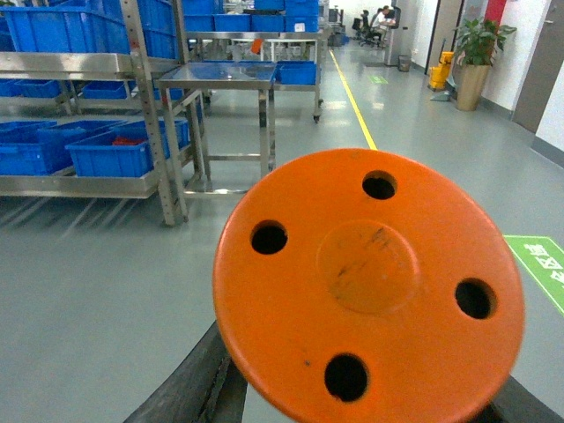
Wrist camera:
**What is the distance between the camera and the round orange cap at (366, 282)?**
It's 77 mm away.

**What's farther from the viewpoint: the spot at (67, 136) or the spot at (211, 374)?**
The spot at (67, 136) is further away.

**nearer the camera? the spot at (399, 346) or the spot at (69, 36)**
It looks like the spot at (399, 346) is nearer.

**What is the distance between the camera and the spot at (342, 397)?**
Its depth is about 72 mm.

